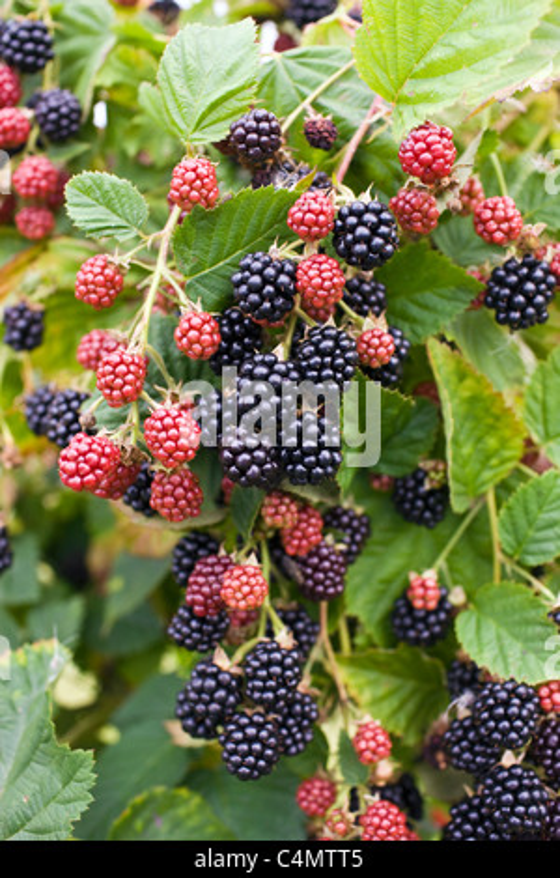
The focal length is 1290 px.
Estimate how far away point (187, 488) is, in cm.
41.7
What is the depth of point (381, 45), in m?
0.43
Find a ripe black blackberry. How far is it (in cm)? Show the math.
Position in the image: (208, 699)
Edges: (193, 736), (221, 667)
Apparent size = sqrt((221 - 193)^2 + (736 - 667)^2) = 74 px
Physical size ≈ 2.5 cm
Depth = focal length * physical size / apparent size = 1290 * 2.5 / 74 = 43.6 cm
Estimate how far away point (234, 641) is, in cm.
45.8
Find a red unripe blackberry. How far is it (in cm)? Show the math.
Position in the image: (428, 154)
Edges: (420, 178), (437, 126)
Apparent size = sqrt((437 - 420)^2 + (178 - 126)^2) = 55 px
Physical size ≈ 1.8 cm
Depth = focal length * physical size / apparent size = 1290 * 1.8 / 55 = 42.2 cm
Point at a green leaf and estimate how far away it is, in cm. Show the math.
Position in the image: (473, 428)
Edges: (447, 346), (488, 488)
Apparent size = sqrt((488 - 447)^2 + (488 - 346)^2) = 148 px
Physical size ≈ 5.4 cm
Depth = focal length * physical size / apparent size = 1290 * 5.4 / 148 = 47.1 cm
